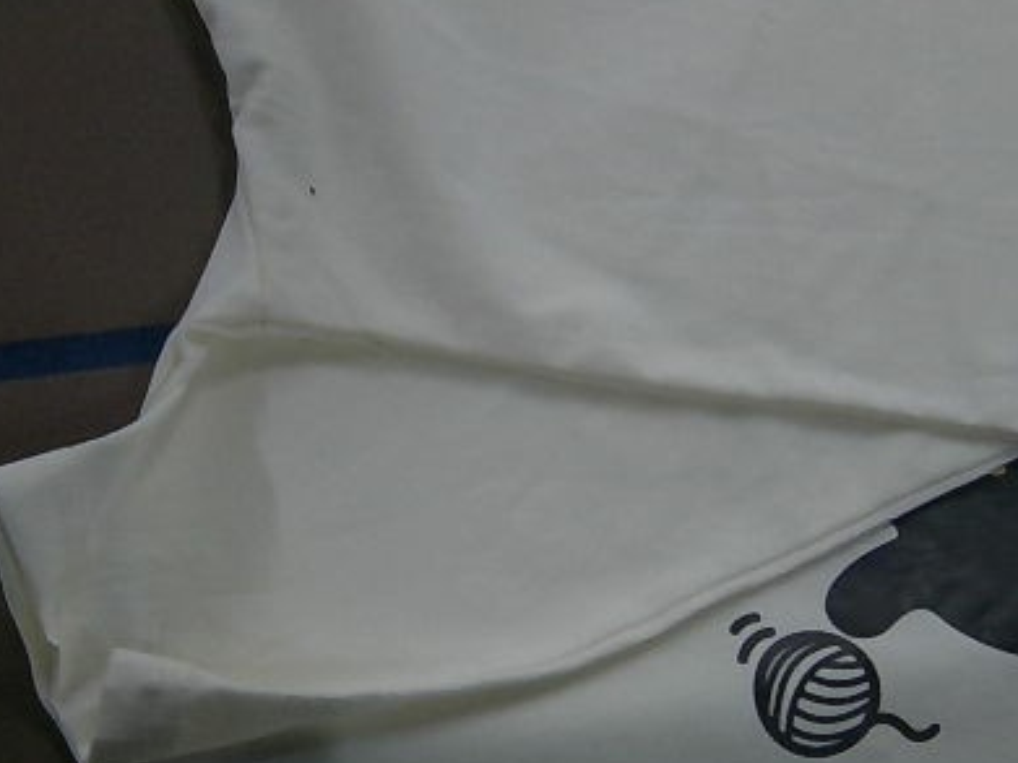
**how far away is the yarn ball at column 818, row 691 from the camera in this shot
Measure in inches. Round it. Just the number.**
12

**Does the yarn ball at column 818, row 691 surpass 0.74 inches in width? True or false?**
true

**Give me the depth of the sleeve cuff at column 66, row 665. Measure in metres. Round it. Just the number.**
0.29

